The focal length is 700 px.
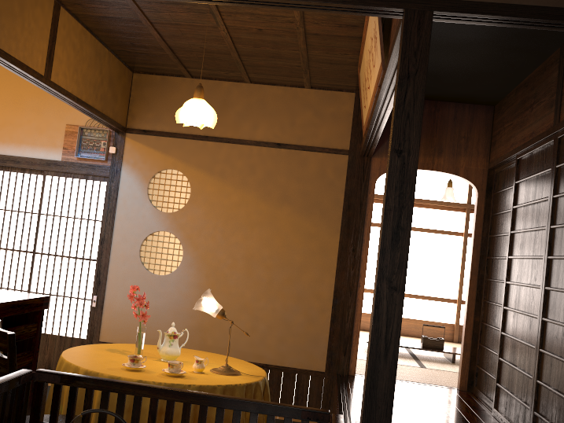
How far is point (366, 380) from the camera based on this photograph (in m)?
2.54

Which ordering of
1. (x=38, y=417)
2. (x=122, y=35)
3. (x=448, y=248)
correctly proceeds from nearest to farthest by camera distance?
(x=38, y=417)
(x=122, y=35)
(x=448, y=248)

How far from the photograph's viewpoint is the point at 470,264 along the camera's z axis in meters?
6.42

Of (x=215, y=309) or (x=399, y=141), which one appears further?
(x=215, y=309)

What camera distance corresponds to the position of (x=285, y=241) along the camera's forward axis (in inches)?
256

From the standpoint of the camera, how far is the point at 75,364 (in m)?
4.02

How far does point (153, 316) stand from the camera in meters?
6.53

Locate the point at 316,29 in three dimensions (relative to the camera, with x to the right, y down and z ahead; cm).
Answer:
(24, -127, 485)

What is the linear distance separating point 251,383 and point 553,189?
2236 mm

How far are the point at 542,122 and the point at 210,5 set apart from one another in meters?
2.39

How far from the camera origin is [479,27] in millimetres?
4429

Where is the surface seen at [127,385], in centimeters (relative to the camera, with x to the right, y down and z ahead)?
(-57, 64, 255)

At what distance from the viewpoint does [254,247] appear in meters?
6.51

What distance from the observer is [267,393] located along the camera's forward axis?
14.4ft

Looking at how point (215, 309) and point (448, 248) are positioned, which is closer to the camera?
point (215, 309)

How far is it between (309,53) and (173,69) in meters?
1.58

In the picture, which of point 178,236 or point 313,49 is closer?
point 313,49

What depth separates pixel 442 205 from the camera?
1054 cm

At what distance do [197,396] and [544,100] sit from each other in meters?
3.46

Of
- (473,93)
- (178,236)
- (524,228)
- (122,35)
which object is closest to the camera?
(524,228)

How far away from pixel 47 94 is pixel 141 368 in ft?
12.1

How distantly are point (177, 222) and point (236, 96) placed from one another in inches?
52.0

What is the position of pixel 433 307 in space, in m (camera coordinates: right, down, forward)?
(3.15, 1.99, 14.68)
